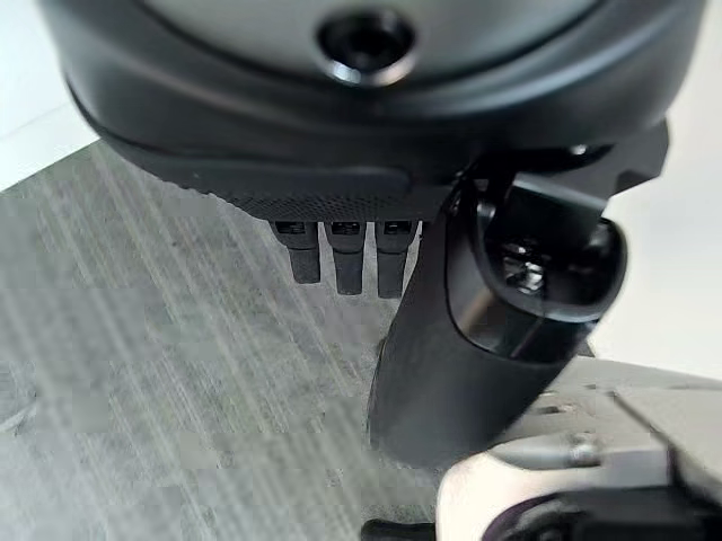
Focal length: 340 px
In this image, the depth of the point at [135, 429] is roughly 20 inches.
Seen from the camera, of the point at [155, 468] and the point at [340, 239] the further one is the point at [155, 468].
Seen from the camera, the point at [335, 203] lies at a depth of 3 inches.
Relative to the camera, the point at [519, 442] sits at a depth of 3 inches.
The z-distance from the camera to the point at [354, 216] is 3 inches.
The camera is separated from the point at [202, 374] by 21 inches.
